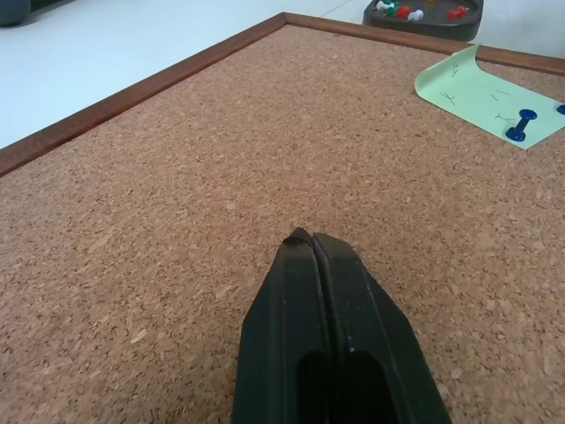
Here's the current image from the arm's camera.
The surface at <72, 389> has a depth from the camera of 8.6 cm.
The surface at <355, 106> has a depth from the camera of 17.3 cm.
The surface at <363, 250> has a depth from the camera of 11.1 cm.
